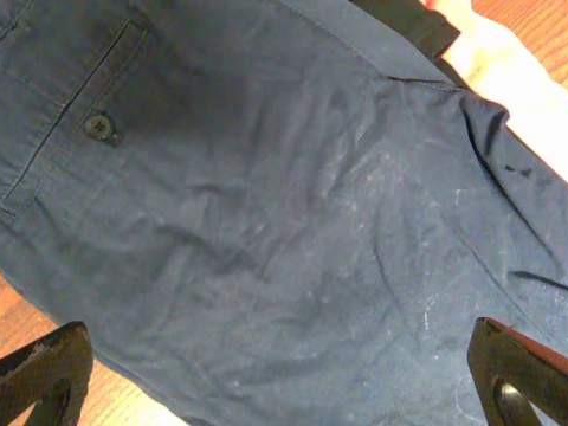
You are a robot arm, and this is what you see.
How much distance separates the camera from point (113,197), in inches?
About 9.4 in.
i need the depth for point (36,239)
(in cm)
23.0 cm from the camera.
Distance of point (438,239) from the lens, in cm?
It's 26.7 cm away.
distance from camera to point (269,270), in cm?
Depth: 25.1 cm.
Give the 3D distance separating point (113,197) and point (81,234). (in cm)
That's roughly 3.0 cm.
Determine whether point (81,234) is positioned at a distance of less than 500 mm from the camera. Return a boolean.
true
